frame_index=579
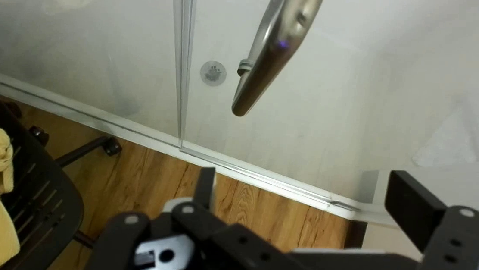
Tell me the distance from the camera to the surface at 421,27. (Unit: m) It's about 1.15 meters away.
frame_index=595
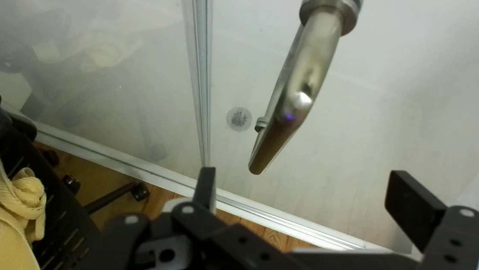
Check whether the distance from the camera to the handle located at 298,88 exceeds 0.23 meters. No
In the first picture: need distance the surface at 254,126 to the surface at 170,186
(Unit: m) That's roughly 0.40 meters.
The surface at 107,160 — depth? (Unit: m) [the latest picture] Roughly 1.23 meters from the viewpoint.
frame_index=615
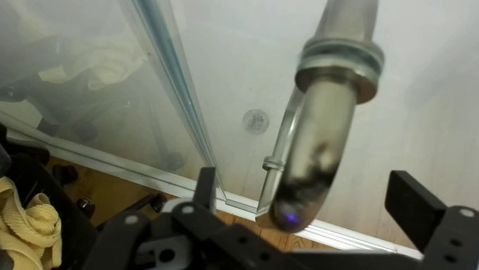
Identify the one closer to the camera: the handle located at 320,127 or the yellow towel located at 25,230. Should be the handle.
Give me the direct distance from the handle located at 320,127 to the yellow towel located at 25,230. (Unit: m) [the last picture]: That's roughly 0.75 meters.
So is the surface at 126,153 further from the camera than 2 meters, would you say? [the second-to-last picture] No
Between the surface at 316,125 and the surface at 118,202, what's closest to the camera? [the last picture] the surface at 316,125
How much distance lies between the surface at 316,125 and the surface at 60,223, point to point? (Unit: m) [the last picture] Roughly 0.76 meters in a straight line.
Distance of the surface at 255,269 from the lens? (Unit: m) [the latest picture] Roughly 0.08 meters from the viewpoint.
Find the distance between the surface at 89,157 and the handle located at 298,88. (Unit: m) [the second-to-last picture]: Roughly 1.23 meters in a straight line.
